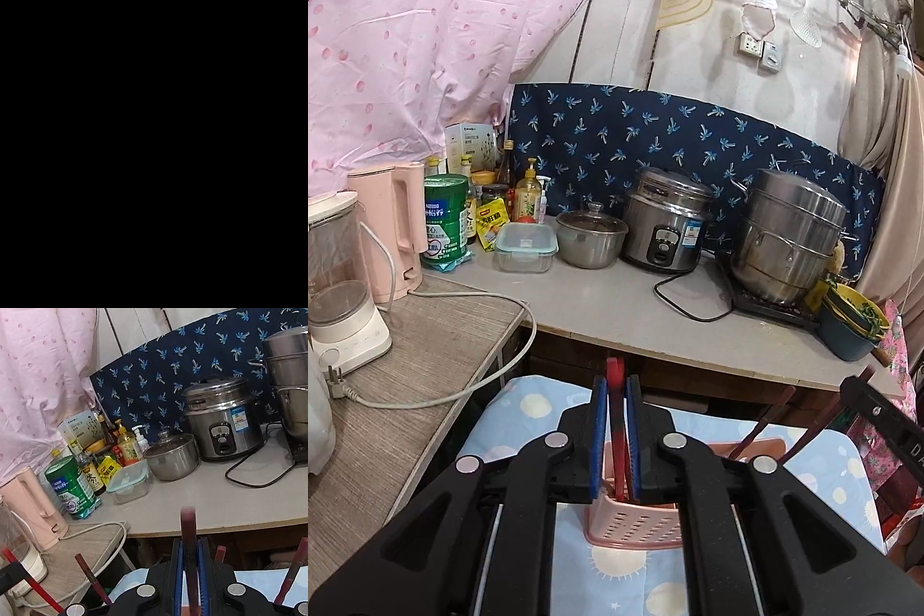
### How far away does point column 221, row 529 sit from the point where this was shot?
45.8 centimetres

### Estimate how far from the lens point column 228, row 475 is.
65.1 centimetres

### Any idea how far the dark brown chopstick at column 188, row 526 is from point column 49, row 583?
52.2 centimetres

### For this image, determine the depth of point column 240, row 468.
65.8 centimetres

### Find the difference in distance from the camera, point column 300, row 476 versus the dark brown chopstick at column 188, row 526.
39.2 centimetres

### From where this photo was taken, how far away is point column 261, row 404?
87.0 centimetres

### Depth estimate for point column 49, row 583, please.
45.7 centimetres

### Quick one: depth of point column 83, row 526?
66.3 centimetres

